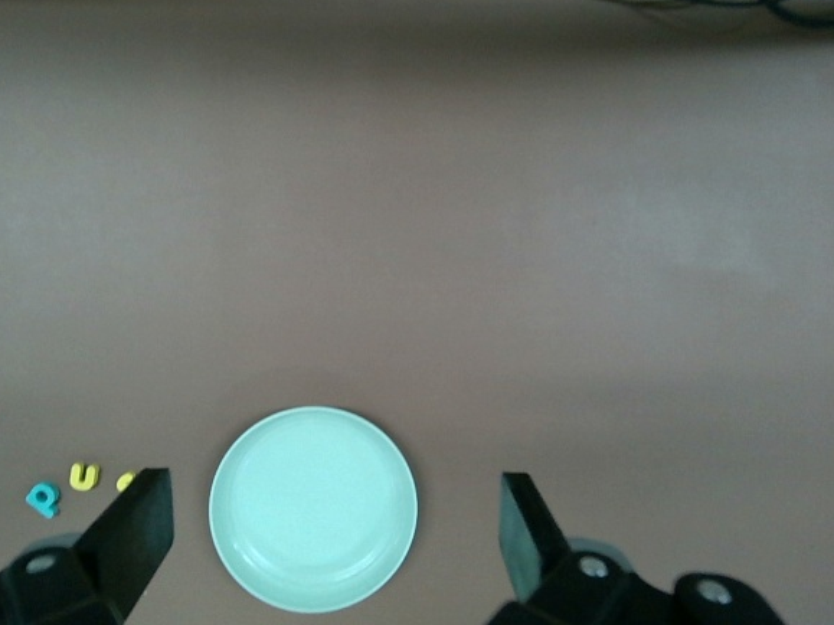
- how far do I still have to push forward to be even with the plate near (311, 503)
- around 36.4 cm
- Looking at the image, does the plate sit to the right of the end effector? (yes/no)
- no
